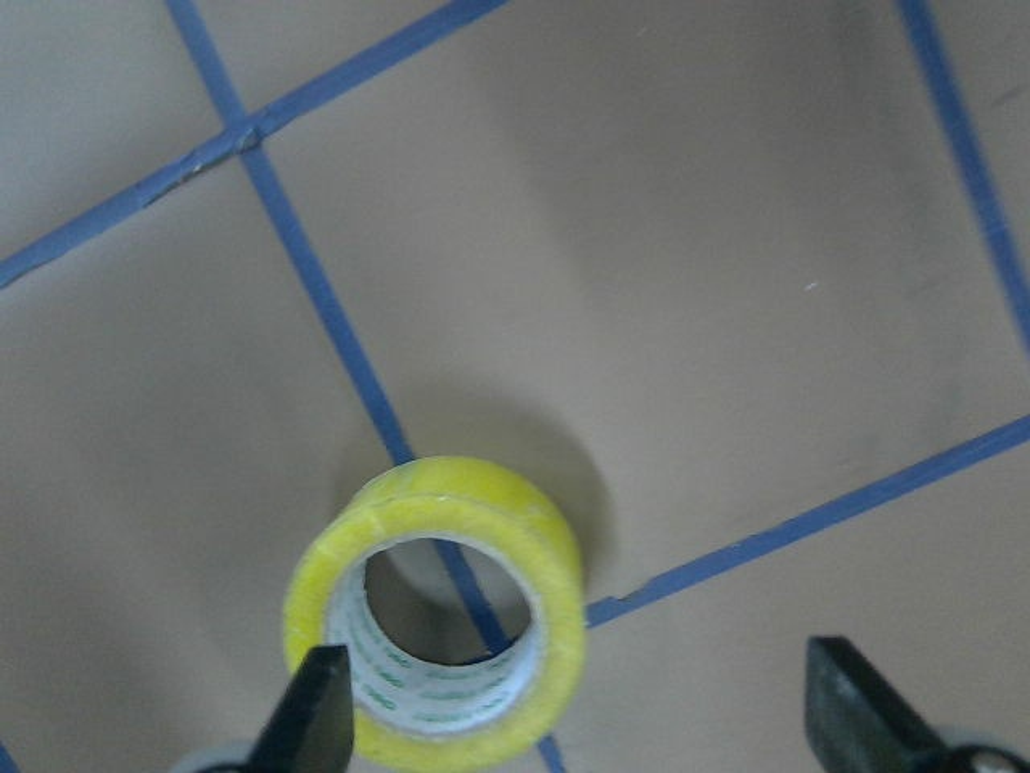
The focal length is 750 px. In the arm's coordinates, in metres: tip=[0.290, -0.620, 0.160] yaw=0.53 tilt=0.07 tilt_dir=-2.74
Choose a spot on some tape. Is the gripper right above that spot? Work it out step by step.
Tape: pixel (427, 717)
Where the gripper would land: (571, 488)
Offset right in the image ≈ -0.057 m
Offset up in the image ≈ -0.081 m
Image right, in the arm's axes = (cos(yaw), sin(yaw)) = (cos(0.53), sin(0.53)) = (0.863, 0.506)
Image up, in the arm's axes = (-sin(yaw), cos(yaw)) = (-0.506, 0.863)
Move = offset right * image right + offset up * image up = -0.057 * (0.863, 0.506) + (-0.081) * (-0.506, 0.863) = (-0.008, -0.099) m
Target = tip + move = (0.290, -0.620) + (-0.008, -0.099) = (0.282, -0.719) m
Distance to move = sqrt((-0.008)^2 + (-0.099)^2) = 0.099 m
Lined up (within 0.02 m)? 0.099 >= 0.02, so no
